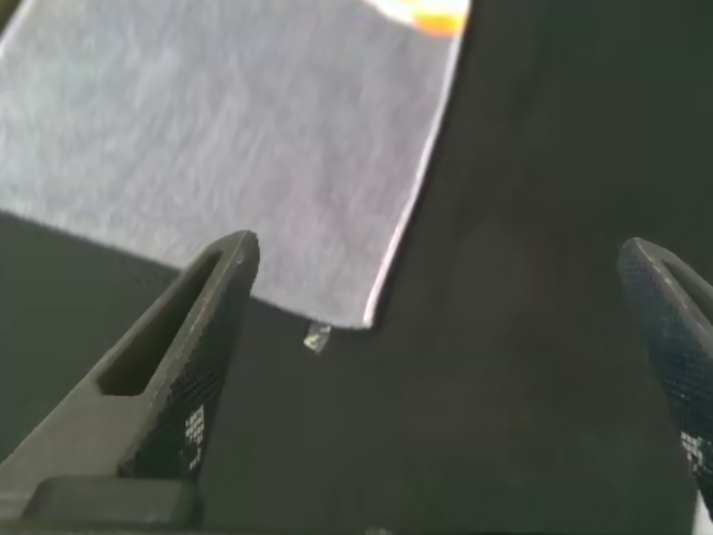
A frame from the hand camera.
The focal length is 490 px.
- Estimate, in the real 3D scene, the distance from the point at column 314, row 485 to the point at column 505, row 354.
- 15.7 cm.
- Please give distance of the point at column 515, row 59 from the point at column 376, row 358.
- 26.5 cm.
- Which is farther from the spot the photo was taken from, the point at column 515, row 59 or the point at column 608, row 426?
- The point at column 515, row 59.
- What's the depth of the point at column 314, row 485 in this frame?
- 32.4 cm.
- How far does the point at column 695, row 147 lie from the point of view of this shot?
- 37.8 cm.
